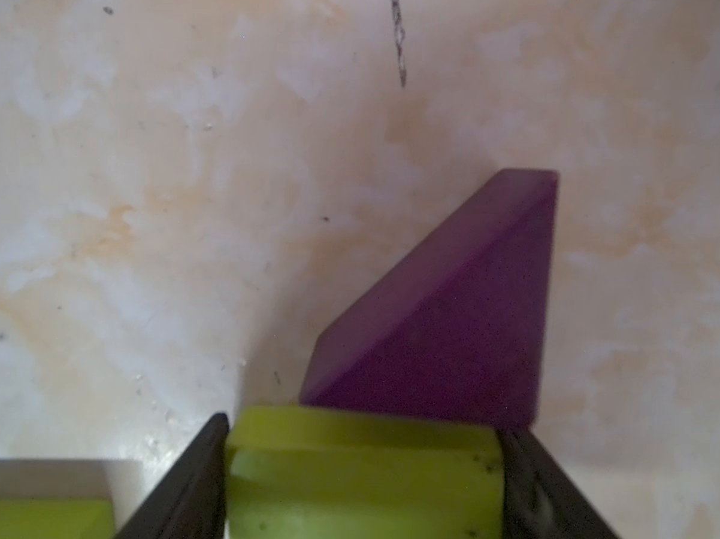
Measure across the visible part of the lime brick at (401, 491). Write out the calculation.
Actual size ≈ 5.9 cm
Edge pixels: (226, 491), (503, 491)
Size in pixels = 503 − 226 = 277 px
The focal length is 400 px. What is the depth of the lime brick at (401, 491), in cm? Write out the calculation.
Depth = focal length × actual size / size in pixels = 400 × 5.9 / 277 = 8.5 cm
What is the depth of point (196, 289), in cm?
10.0
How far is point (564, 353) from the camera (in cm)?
9.8
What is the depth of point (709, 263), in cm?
9.5
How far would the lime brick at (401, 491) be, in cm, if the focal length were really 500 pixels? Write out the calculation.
Depth = focal length × actual size / size in pixels = 500 × 5.9 / 277 = 10.6 cm
